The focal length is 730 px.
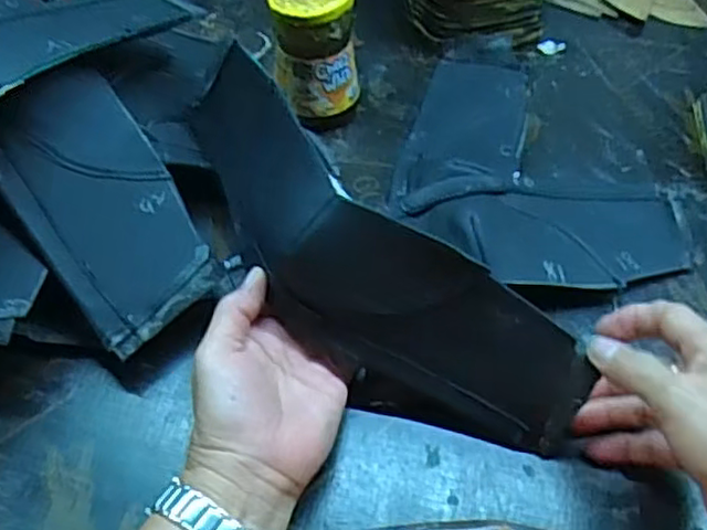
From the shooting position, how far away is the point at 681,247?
47.9 centimetres

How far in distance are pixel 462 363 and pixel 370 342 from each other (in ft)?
0.165

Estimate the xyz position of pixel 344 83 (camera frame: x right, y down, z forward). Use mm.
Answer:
(-7, -134, 537)

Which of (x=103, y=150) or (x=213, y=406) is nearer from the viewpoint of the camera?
(x=213, y=406)

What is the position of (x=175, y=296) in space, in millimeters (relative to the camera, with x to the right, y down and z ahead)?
(-105, 18, 428)

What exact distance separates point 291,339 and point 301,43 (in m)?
0.224

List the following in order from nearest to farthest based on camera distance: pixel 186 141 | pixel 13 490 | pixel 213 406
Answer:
pixel 213 406 < pixel 13 490 < pixel 186 141

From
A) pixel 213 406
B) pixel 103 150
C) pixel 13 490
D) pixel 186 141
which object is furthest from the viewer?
pixel 186 141

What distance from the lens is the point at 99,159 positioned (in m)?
0.430

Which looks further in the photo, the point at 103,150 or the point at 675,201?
the point at 675,201

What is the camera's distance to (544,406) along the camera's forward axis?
38.3cm

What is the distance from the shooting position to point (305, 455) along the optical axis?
362mm

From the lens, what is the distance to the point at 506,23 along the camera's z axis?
606mm

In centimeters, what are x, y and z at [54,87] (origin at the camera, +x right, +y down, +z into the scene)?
(-17.3, -10.3, 42.4)

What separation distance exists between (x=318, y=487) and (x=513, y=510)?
0.103 metres

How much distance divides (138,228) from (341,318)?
0.452ft

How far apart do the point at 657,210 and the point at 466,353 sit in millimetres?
204

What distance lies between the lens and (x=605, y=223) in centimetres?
47.6

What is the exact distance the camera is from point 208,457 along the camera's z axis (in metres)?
0.344

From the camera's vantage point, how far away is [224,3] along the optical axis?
0.665 meters

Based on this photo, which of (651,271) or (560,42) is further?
(560,42)

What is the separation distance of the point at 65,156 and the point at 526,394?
0.960 ft

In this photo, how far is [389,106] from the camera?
1.895 feet
